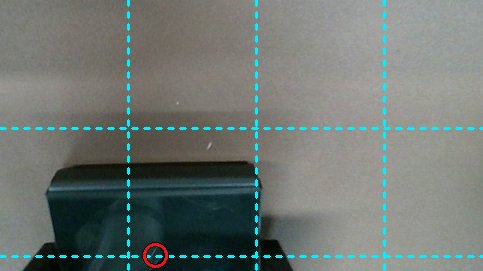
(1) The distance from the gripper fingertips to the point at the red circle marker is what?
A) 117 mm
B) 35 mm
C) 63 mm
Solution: B
